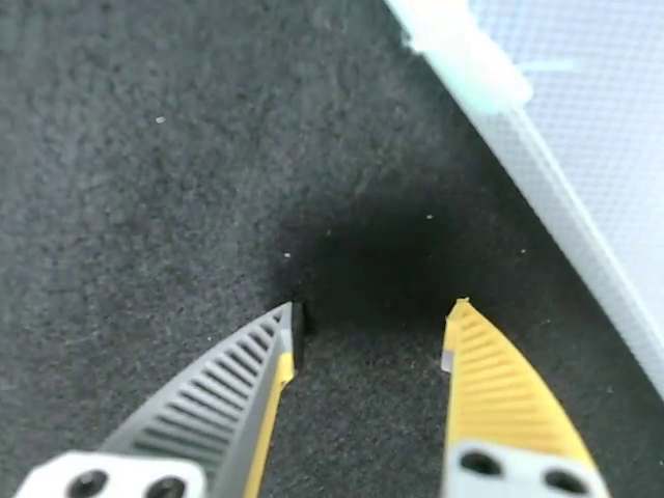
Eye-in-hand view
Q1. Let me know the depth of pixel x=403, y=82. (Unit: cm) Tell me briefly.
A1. The depth is 8.7 cm.

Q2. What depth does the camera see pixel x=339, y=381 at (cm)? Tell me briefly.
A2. It's about 12.3 cm away.

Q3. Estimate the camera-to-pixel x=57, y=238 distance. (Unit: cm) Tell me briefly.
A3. Pixel x=57, y=238 sits about 10.1 cm away.

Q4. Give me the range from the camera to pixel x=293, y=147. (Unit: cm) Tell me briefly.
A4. Roughly 9.2 cm.

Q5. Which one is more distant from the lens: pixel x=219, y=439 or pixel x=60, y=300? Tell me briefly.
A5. pixel x=60, y=300

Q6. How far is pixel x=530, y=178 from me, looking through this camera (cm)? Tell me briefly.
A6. About 9.5 cm.

